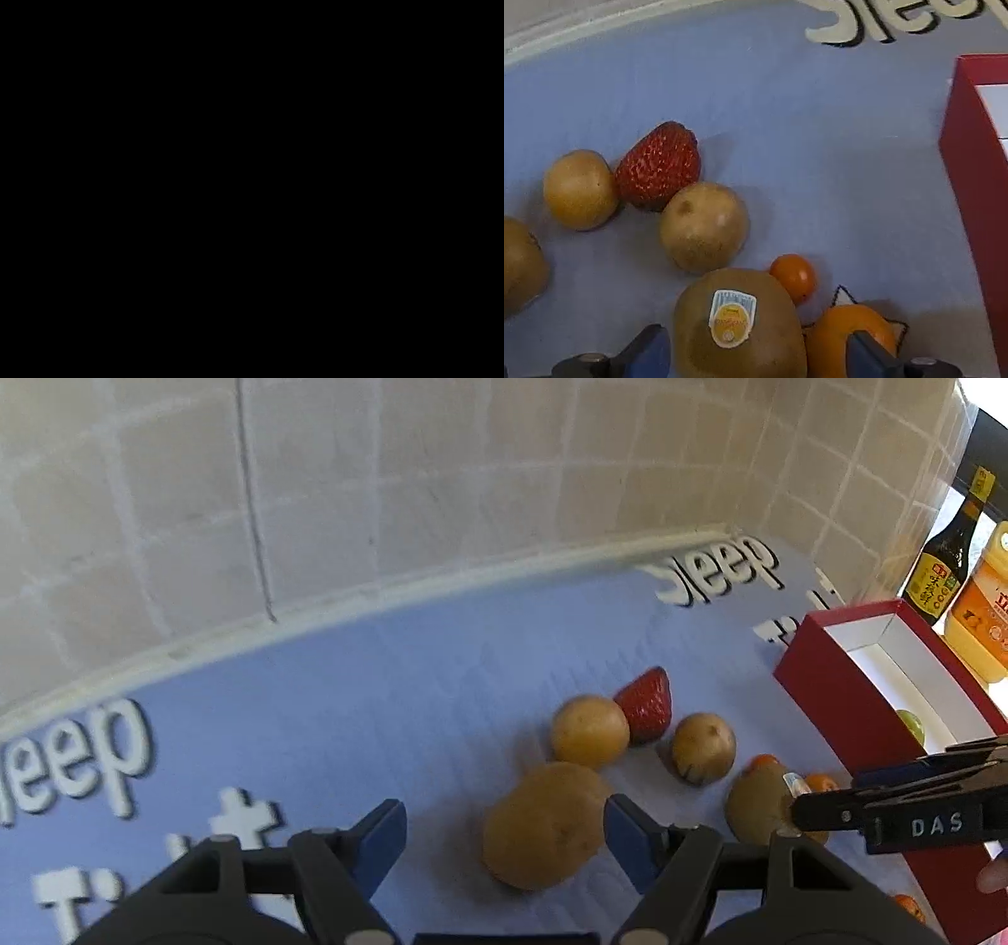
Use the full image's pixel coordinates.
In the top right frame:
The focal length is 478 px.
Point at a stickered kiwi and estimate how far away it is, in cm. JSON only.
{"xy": [742, 349], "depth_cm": 16.8}
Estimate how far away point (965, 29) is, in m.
0.298
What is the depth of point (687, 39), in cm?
31.8
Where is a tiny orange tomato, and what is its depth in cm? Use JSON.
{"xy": [794, 276], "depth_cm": 21.2}
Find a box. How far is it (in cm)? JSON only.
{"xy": [987, 218], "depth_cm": 19.8}
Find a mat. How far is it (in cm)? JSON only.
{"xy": [821, 129], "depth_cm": 27.4}
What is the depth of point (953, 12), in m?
0.302
